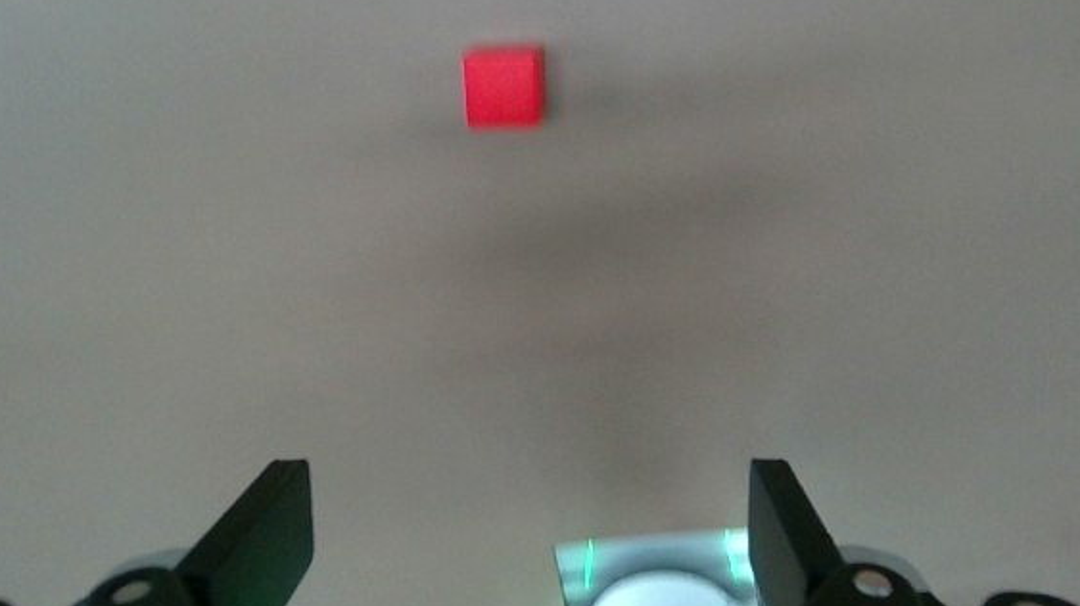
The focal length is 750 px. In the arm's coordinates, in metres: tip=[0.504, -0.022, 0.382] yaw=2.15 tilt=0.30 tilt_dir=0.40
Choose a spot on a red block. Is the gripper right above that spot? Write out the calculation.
Red block: at (503, 89)
Spot straight below the gripper: (594, 77)
Offset right in the picture ≈ -0.056 m
Offset up in the picture ≈ 0.006 m
Picture right, in the arm's axes = (cos(yaw), sin(yaw)) = (cos(2.15), sin(2.15)) = (-0.547, 0.837)
Picture up, in the arm's axes = (-sin(yaw), cos(yaw)) = (-0.837, -0.547)
Move = offset right × picture right + offset up × picture up = -0.056 × (-0.547, 0.837) + 0.006 × (-0.837, -0.547) = (0.026, -0.050) m
New position = tip + move = (0.504, -0.022) + (0.026, -0.050) = (0.530, -0.072) m
Distance to move = √(0.026² + (-0.050)²) = 0.056 m
Lined up (within 0.02 m)? 0.056 ≥ 0.02, so no
